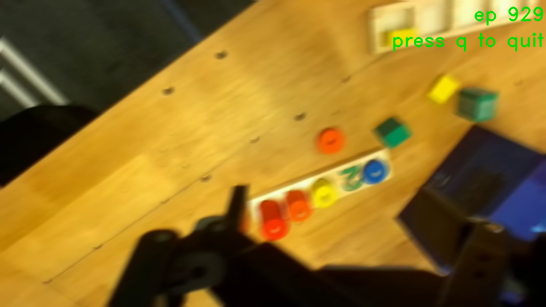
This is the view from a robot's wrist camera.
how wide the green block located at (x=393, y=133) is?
About 3.7 cm.
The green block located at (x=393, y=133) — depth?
About 42.4 cm.
